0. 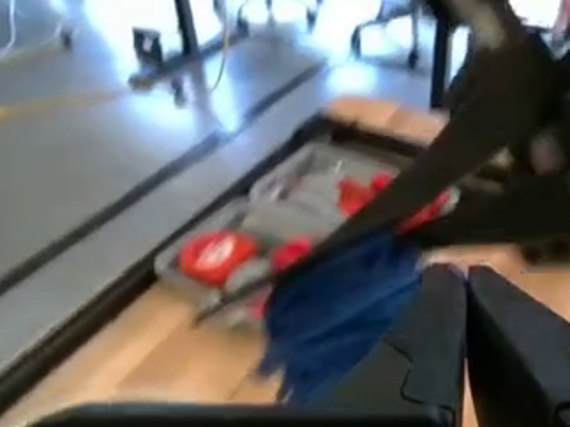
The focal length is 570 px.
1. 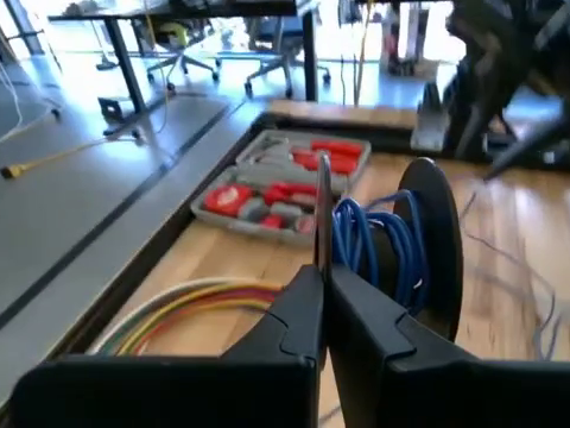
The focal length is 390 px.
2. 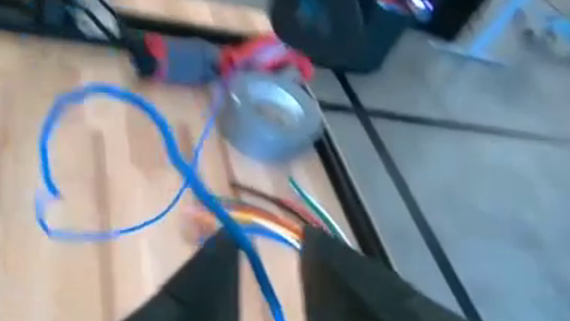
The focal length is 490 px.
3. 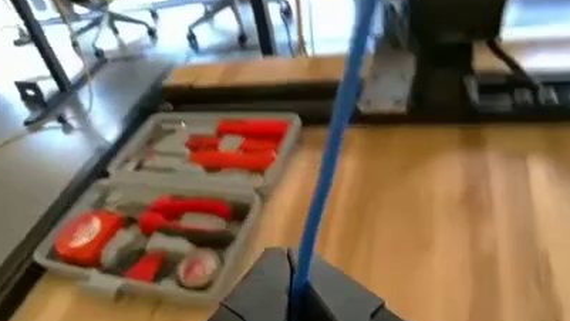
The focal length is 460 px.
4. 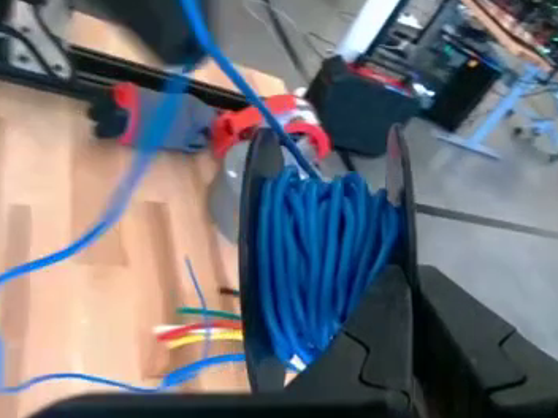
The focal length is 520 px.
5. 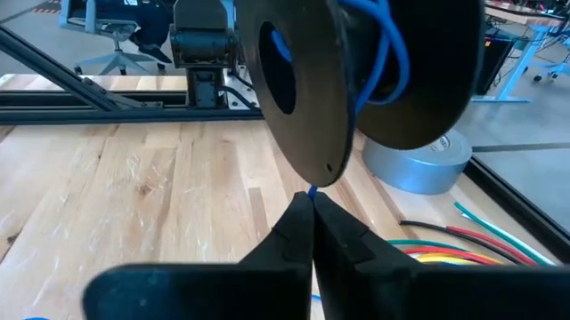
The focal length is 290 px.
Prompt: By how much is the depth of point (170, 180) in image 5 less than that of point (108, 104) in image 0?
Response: 251 cm

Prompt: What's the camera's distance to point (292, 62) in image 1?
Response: 319 cm

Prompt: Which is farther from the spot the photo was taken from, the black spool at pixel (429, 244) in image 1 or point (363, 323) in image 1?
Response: the black spool at pixel (429, 244) in image 1

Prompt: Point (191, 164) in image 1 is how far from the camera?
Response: 242 cm

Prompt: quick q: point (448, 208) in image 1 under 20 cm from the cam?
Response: yes

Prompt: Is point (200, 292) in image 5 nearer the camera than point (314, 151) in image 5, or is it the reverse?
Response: point (200, 292) in image 5

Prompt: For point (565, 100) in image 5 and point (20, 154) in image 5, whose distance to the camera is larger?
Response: point (565, 100) in image 5

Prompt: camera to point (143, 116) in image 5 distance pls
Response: 44 cm

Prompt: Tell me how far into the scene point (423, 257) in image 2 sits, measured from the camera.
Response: 198 cm

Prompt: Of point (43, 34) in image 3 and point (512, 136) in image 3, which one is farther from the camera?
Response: point (43, 34) in image 3

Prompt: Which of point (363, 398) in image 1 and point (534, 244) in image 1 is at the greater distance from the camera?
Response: point (534, 244) in image 1

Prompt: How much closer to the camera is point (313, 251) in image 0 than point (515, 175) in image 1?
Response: 42 cm

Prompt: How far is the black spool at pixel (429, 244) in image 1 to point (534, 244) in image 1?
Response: 44 cm

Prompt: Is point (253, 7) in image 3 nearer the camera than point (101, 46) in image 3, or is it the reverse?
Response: point (253, 7) in image 3

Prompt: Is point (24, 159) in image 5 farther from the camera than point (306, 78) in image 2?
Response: no

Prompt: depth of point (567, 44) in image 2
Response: 456 cm

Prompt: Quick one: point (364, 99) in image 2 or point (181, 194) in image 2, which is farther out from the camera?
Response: point (364, 99) in image 2

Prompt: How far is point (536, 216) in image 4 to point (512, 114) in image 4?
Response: 170 cm

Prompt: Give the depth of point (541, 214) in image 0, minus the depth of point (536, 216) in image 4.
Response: -310 cm

